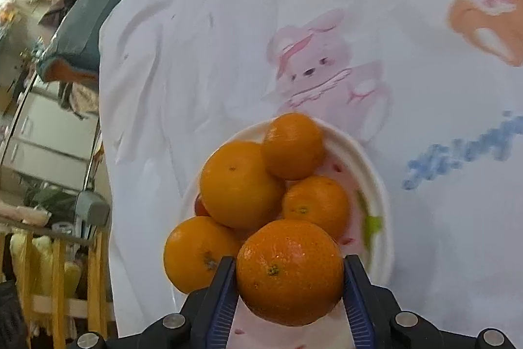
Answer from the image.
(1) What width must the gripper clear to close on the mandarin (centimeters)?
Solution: Looks like 3.9 cm.
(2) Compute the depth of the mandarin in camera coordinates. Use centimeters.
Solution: The mandarin sits about 9.8 cm away.
